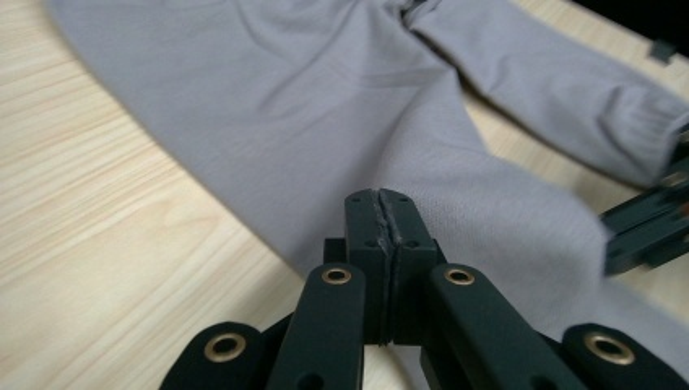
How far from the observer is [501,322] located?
5.8 centimetres

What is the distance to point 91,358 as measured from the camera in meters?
0.120

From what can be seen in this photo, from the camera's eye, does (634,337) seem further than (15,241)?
Yes

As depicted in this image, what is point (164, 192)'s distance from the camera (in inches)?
6.38

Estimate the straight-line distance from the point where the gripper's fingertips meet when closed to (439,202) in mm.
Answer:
26

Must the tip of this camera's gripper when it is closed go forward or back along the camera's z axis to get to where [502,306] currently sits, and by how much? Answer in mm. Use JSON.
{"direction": "back", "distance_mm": 51}

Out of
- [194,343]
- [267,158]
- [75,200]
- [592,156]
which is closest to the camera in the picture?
[194,343]

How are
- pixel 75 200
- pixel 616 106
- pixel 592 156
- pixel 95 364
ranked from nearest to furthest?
1. pixel 95 364
2. pixel 75 200
3. pixel 592 156
4. pixel 616 106

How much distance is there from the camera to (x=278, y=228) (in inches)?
6.43

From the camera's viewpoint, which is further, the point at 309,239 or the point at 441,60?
the point at 441,60

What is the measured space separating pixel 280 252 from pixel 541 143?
195 mm

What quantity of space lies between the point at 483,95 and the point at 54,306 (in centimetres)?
26.9

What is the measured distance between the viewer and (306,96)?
0.217 meters

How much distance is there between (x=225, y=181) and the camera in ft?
0.565

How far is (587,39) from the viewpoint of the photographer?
34.8cm

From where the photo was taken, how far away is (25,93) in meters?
0.178

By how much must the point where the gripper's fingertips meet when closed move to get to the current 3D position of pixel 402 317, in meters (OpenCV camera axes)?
(0.003, 0.020, -0.033)

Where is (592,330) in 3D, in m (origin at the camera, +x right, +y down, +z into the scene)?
(0.042, 0.023, 0.059)

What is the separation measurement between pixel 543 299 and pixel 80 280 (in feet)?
0.555

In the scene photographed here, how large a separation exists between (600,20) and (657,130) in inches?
7.70

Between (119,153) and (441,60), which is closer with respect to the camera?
(119,153)

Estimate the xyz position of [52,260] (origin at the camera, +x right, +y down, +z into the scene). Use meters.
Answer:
(-0.113, 0.025, 0.135)

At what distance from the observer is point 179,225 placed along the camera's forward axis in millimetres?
154

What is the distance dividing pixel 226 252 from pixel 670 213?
0.189 metres

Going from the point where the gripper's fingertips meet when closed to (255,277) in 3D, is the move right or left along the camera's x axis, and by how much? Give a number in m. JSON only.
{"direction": "left", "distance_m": 0.047}

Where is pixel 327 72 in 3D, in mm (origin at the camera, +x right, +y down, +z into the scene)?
(-11, -82, 234)

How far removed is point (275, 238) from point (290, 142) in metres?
0.059
